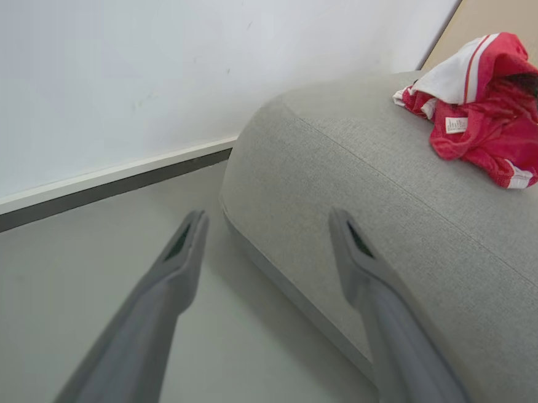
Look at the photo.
Query: In the real world, how wide is the clothing at <483, 120>? (in mm)
Result: About 132 millimeters.
Query: For this image, determine the depth of the clothing at <483, 120>. (in mm)
Result: About 363 millimeters.
Query: Let me know the depth of the seat at <409, 249>. (in mm)
Result: About 329 millimeters.
